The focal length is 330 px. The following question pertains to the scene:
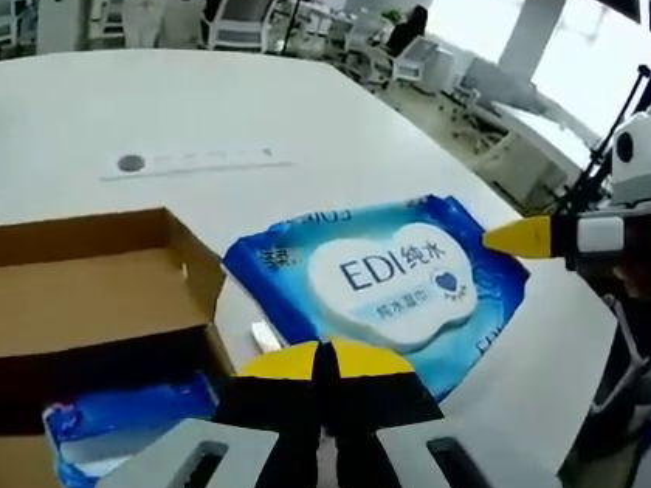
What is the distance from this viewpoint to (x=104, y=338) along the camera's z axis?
0.489 feet

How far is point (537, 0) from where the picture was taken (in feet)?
9.90

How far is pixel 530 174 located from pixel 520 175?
0.360 ft

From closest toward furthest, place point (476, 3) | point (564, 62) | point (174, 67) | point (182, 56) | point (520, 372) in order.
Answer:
point (520, 372), point (174, 67), point (182, 56), point (564, 62), point (476, 3)

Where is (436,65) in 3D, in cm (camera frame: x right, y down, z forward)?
(160.0, -248.9, 397.3)

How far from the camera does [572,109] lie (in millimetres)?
3247

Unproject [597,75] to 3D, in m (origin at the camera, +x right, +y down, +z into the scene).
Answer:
(3.682, -2.071, 2.789)

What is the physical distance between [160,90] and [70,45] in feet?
8.34

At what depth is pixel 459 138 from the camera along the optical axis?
330.6cm

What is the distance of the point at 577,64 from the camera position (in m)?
2.97

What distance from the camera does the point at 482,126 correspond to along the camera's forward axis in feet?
11.49

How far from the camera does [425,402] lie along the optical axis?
0.07 metres

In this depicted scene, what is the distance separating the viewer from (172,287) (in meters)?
0.22

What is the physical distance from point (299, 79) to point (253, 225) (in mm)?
604

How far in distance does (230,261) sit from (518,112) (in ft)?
8.06

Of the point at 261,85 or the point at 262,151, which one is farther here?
the point at 261,85

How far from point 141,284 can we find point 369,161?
0.46 metres

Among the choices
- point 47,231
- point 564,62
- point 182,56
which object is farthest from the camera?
point 564,62

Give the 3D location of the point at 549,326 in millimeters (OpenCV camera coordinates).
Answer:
(331, 136, 398)

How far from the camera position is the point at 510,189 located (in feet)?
8.75

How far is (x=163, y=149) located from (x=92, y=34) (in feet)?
10.38

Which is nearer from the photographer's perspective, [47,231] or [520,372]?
[47,231]
